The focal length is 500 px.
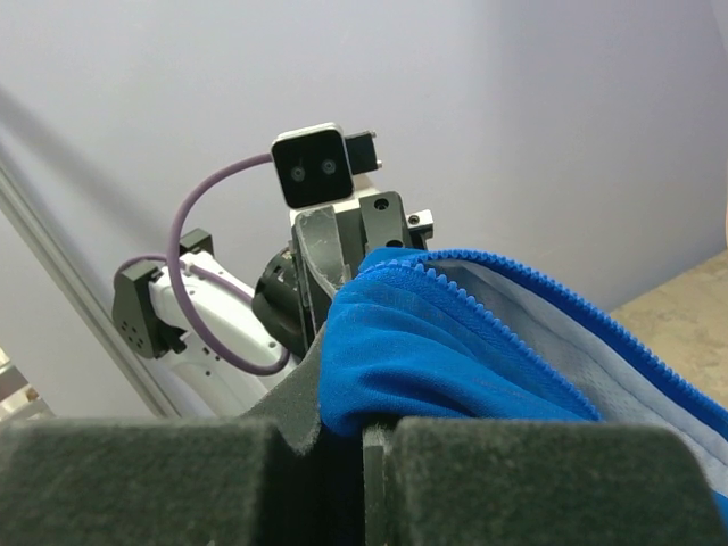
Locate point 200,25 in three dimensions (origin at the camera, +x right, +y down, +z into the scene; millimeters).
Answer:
(-229, -346, 689)

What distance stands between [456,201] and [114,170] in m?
0.52

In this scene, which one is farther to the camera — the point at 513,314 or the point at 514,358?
the point at 513,314

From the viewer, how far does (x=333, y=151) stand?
0.28m

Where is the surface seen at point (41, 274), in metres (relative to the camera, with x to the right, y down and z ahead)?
(-0.607, 0.003, 0.912)

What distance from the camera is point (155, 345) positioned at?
1.550ft

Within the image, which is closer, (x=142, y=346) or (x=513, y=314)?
(x=513, y=314)

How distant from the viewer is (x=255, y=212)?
0.76 m

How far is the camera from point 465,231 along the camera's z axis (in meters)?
0.78

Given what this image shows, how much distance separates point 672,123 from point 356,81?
48.1 centimetres

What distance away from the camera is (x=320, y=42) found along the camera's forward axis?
70.1 centimetres

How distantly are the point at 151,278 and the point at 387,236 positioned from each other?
280 mm

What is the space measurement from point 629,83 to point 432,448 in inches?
33.47

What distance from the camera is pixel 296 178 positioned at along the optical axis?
0.28 metres

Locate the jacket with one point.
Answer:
(435, 354)

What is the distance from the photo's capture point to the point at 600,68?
726 millimetres

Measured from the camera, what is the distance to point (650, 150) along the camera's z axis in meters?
0.76

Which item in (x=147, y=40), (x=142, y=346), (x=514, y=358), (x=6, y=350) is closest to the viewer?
(x=514, y=358)
